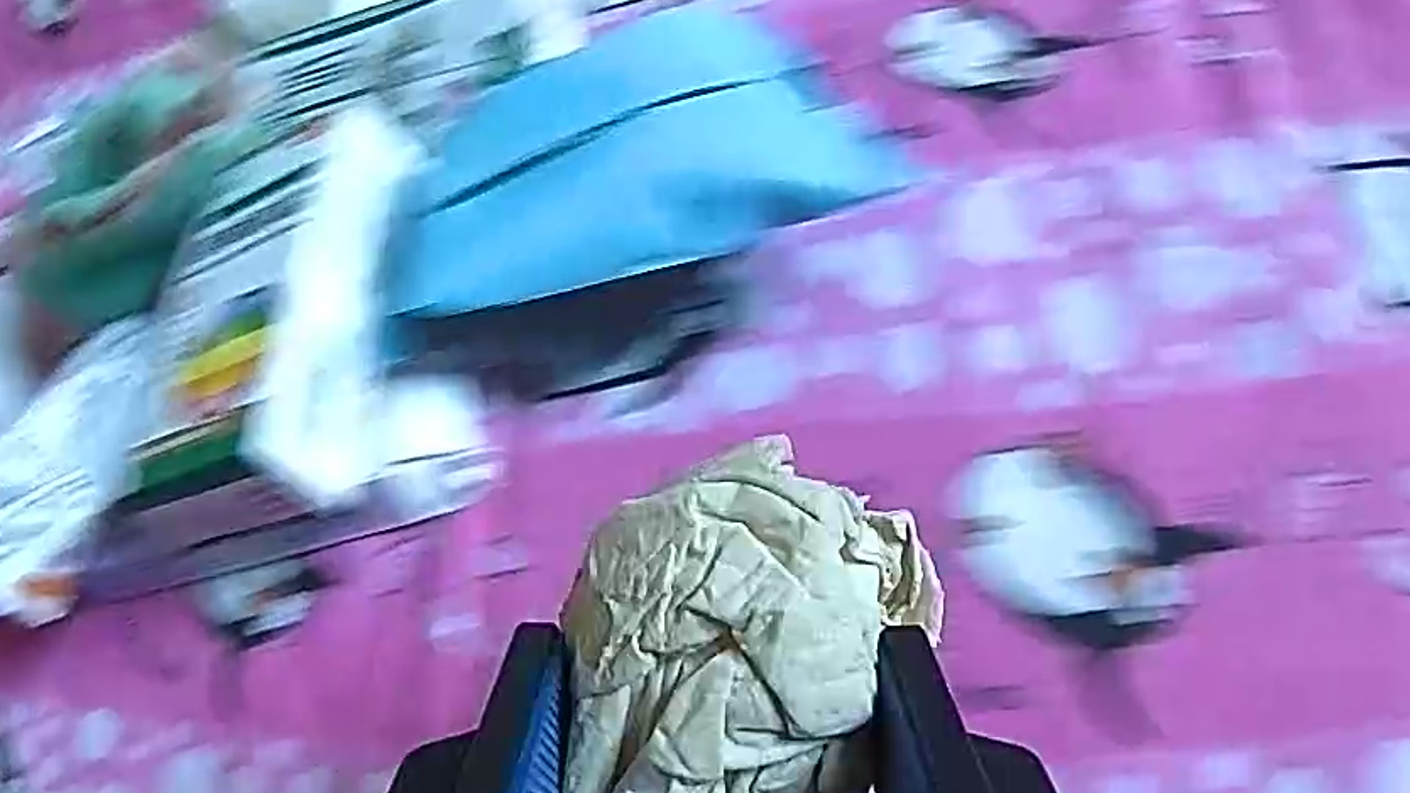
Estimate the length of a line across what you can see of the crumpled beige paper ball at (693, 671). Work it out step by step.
True size ≈ 3.2 cm
Endpoints: (572, 583), (821, 764)
Apparent size = sqrt((821 - 572)^2 + (764 - 583)^2) = 308 px
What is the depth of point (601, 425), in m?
0.234
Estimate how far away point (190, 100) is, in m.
0.234
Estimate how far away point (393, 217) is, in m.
0.236
